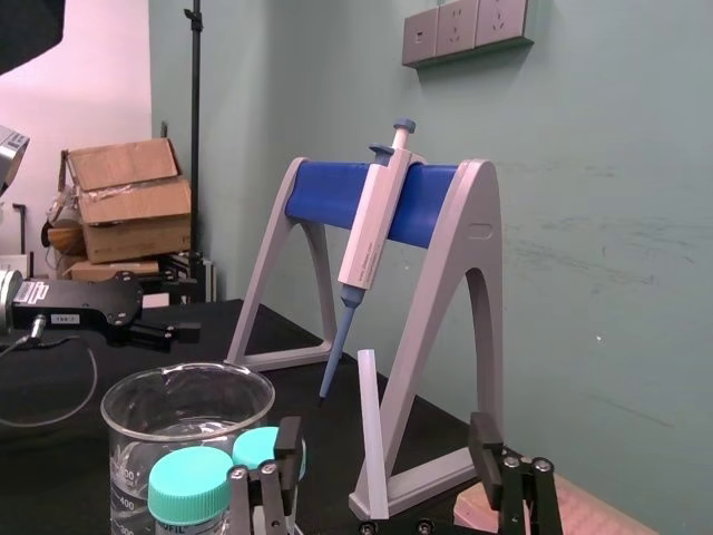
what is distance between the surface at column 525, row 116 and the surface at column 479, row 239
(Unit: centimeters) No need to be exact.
That's roughly 47 cm.
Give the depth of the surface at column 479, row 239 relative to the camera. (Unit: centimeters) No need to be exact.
It's about 33 cm away.
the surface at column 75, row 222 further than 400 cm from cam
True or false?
false
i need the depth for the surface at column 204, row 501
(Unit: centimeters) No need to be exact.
17 cm from the camera.
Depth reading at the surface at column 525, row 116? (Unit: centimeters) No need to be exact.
Maybe 70 cm.
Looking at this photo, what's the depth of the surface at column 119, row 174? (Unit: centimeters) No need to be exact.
The camera is 168 cm from the surface at column 119, row 174.
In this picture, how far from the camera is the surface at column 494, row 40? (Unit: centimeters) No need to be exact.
69 cm or so.
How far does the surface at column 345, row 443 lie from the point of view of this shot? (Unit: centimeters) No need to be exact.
Close to 42 cm.
